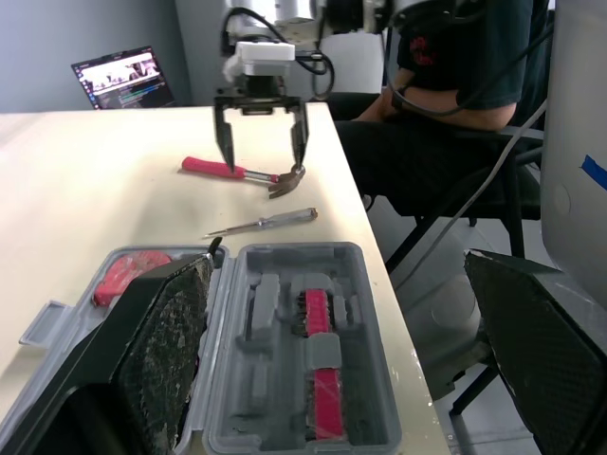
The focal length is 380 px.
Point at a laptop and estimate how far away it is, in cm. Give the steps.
Pixel: (119, 76)
Opposite edges: (85, 92), (163, 74)
Size in the image = √((163 - 85)² + (92 - 74)²) = 80 px
Actual size ≈ 19.2 cm
Distance = focal length · actual size / size in the image = 380 · 19.2 / 80 = 91.2 cm
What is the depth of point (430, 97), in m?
0.818
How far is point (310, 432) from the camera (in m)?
0.223
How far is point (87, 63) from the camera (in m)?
0.844
